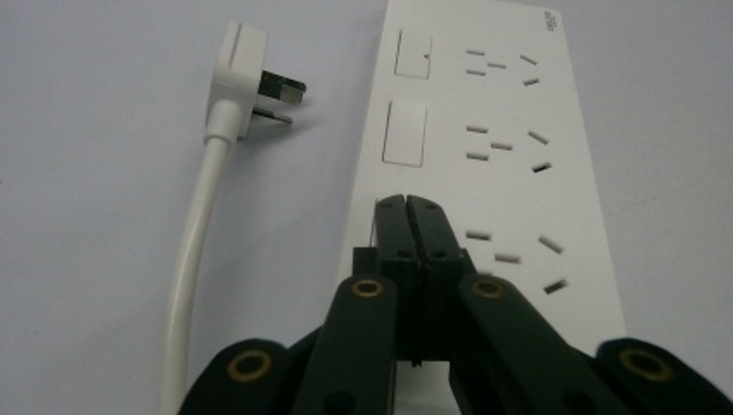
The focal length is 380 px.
Straight-line distance, the white plug near (251,82) to point (78,246): 3.4 in.
The depth of point (707,21) minus the depth of the white power strip near (509,156) comes out to 3.6 in.
The distance from the camera to point (111,166) is 5.9 in.
The camera is separated from the white plug near (251,82) by 5.4 in.
